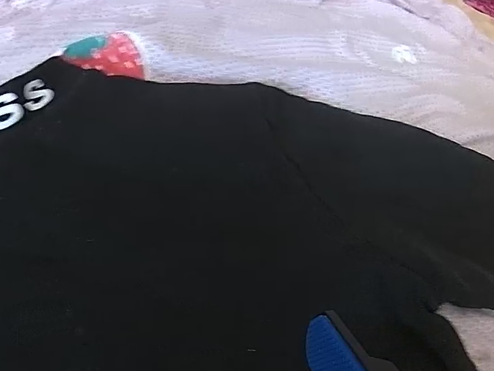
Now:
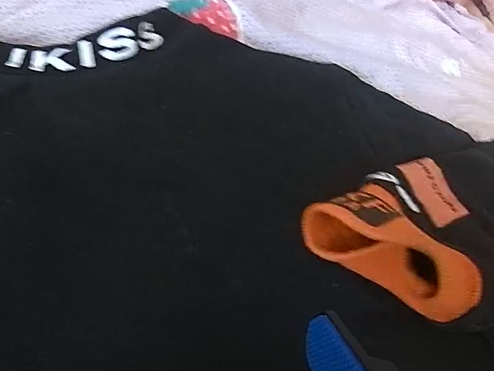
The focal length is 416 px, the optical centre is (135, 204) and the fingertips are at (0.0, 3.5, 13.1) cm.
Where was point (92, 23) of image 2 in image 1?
out of view
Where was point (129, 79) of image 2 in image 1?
[15, 147]
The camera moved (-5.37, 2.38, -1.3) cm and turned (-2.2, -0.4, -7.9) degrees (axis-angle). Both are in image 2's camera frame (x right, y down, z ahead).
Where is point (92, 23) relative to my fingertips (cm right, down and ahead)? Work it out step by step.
Match in image 1: out of view, so can't triangulate
Depth ≈ 25.9 cm
Right of the camera ≈ -2.9 cm
Down from the camera ≈ -12.1 cm
From the fingertips = (right, down, depth) - fingertips = (-2.9, -12.1, 25.9) - (0.0, 3.5, 13.1) = (-2.9, -15.6, 12.8) cm
If I closed now, would that point be between the fingertips? no
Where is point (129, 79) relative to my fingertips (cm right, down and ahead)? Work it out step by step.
Match in image 1: (15, 147)
Lens distortion: small
Corrected for the turn = (15, 147) rotated by (2.2, 0.4, 7.9) degrees = (27, 115)
Disparity in x = 27 - 129 = -102 px
Pixels from centre = 27 - 135 = -108 px
Depth = (focal length * move right - pixels from centre * move ahead) / disparity = (416 * (-5.37) - (-108) * (-1.3)) / (-102) = (-2233.92 - 140.4) / (-102) = -2374.32 / (-102) = 23.3 cm
Right of the camera ≈ -0.4 cm
Down from the camera ≈ -7.2 cm
From the fingertips = (right, down, depth) - fingertips = (-0.4, -7.2, 23.3) - (0.0, 3.5, 13.1) = (-0.4, -10.7, 10.2) cm
If I closed now, would that point be between the fingertips? no
